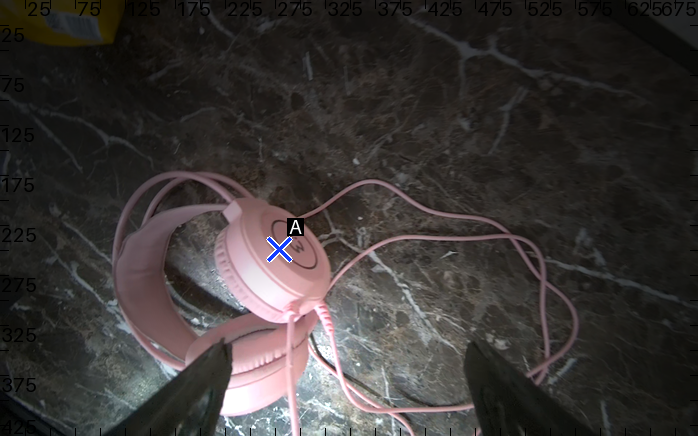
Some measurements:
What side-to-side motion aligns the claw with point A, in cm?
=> left: 5.2
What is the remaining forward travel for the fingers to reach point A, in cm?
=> 9.9
